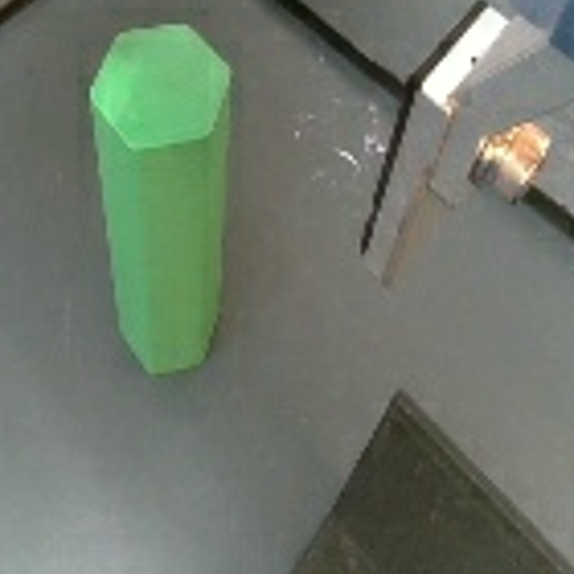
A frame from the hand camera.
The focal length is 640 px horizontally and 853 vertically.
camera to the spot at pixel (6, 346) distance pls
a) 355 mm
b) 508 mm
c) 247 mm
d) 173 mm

c)

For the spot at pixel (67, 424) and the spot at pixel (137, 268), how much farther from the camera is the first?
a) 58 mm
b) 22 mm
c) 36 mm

c)

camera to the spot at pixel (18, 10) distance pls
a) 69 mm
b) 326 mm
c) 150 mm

b)

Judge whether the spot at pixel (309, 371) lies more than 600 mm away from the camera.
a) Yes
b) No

b)

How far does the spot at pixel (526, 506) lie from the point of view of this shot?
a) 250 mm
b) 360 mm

a)

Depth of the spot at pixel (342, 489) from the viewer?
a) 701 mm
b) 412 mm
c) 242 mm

c)

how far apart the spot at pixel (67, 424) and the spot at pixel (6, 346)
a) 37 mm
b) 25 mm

a)

